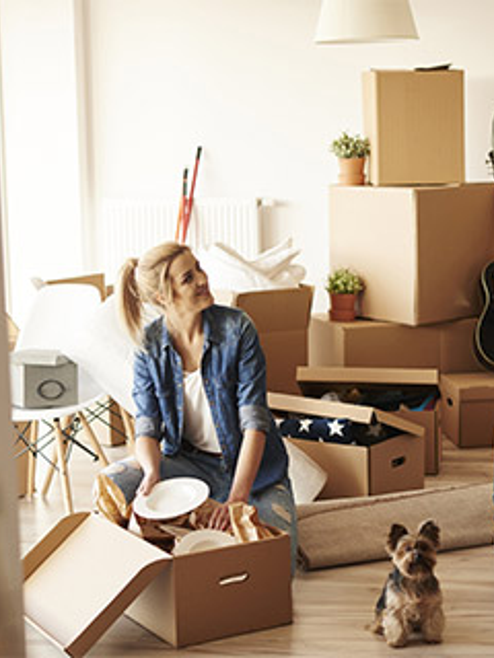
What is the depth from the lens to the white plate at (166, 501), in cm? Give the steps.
Edges: (132, 508), (210, 490)
Real size parallel to the image plane ≈ 19.1 cm
Apparent size = √((210 − 132)² + (508 − 490)²) = 80 px
Focal length ≈ 1190 px
Depth = focal length × real size ÷ apparent size = 1190 × 19.1 ÷ 80 = 284.1 cm
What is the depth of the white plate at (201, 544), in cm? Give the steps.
Edges: (172, 552), (237, 540)
Real size parallel to the image plane ≈ 15.1 cm
Apparent size = √((237 − 172)² + (552 − 540)²) = 66 px
Depth = focal length × real size ÷ apparent size = 1190 × 15.1 ÷ 66 = 272.3 cm
